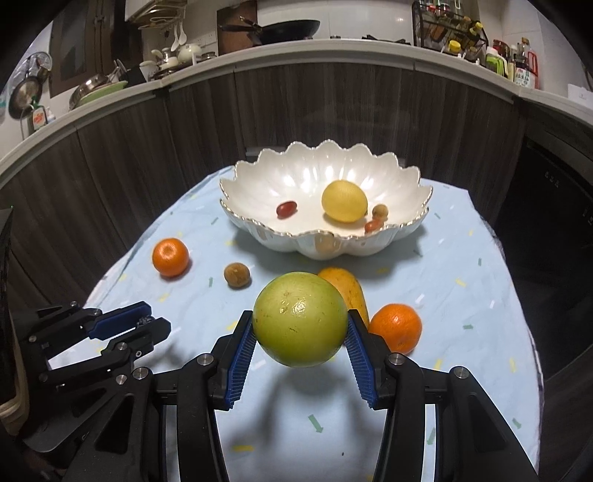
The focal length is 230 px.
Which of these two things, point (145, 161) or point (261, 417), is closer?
point (261, 417)

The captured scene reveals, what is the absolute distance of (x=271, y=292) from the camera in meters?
0.100

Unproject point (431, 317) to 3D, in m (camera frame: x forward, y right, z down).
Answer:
(0.194, 0.130, 0.061)

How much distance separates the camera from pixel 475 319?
0.591 ft

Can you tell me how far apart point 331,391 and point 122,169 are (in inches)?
37.15

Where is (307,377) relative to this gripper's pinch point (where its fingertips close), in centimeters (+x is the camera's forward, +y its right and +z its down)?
(3.6, 0.5, 6.1)

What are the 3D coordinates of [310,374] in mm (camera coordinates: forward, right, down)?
(167, 8, 96)

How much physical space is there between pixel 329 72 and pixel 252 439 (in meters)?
0.803

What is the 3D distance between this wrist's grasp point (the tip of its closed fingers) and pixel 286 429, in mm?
92

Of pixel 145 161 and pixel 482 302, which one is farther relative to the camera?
pixel 145 161

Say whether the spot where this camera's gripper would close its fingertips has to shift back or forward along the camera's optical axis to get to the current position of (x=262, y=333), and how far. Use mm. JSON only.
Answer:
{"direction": "back", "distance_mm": 34}

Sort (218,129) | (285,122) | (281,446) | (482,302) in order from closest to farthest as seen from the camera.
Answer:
1. (281,446)
2. (482,302)
3. (285,122)
4. (218,129)

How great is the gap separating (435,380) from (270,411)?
5.09 inches

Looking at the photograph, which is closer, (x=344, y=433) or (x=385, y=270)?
(x=344, y=433)

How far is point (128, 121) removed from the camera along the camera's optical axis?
56.8cm

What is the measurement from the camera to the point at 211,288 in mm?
238

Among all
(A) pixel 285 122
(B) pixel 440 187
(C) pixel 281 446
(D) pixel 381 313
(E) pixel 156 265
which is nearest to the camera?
(C) pixel 281 446

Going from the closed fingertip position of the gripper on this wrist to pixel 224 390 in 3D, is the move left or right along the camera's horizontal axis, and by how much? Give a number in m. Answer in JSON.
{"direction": "left", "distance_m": 0.027}

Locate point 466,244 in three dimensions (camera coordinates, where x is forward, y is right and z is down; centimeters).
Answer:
(26.2, 23.5, -1.6)

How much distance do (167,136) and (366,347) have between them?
1.093 m

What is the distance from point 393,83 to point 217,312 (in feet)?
2.355

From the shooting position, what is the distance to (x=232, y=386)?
68mm

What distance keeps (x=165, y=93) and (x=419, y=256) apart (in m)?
1.084

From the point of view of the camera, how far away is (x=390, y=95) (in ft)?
1.698

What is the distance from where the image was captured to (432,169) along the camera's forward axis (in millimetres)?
627

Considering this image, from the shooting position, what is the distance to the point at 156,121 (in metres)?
0.697

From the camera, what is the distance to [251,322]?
0.350 ft
